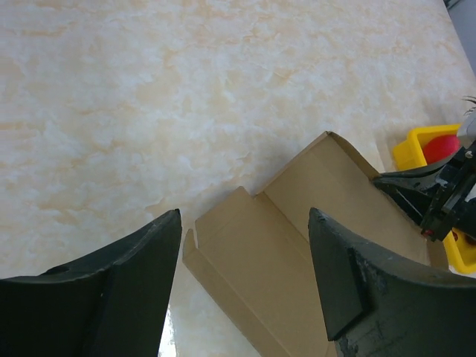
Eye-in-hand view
The straight-line distance between the gripper tips and the cardboard at <248, 253> is 8.4 inches.
